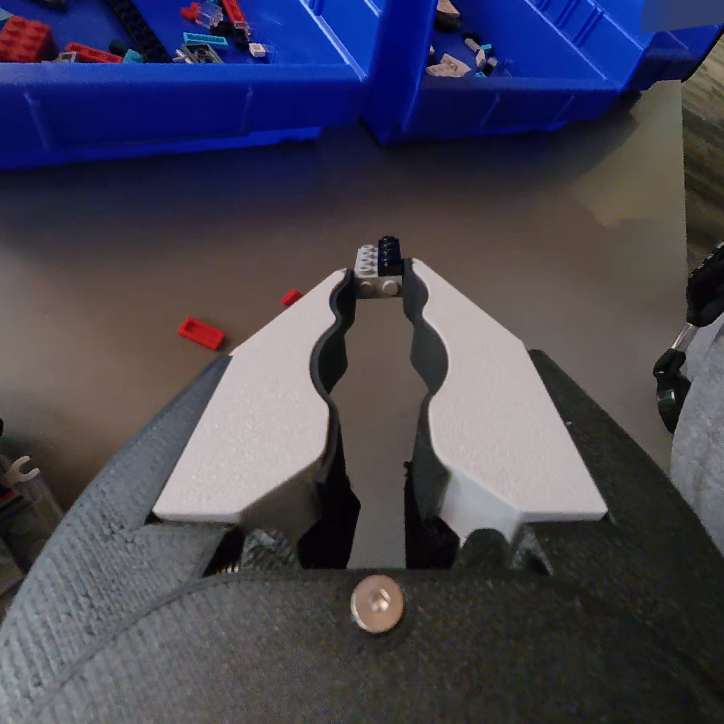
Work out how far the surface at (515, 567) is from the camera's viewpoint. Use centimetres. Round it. 7 centimetres.
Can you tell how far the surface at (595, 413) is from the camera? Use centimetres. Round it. 8 centimetres.
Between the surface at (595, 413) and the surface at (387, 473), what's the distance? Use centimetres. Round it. 10 centimetres.
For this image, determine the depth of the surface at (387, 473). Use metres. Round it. 0.17 metres.
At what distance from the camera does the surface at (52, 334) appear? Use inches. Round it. 6 inches.
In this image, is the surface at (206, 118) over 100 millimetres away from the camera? Yes.
